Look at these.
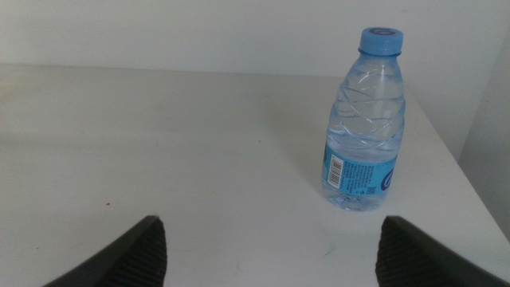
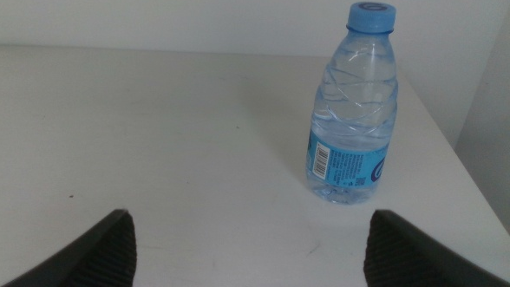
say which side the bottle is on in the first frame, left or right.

right

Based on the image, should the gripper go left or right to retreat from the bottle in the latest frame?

left

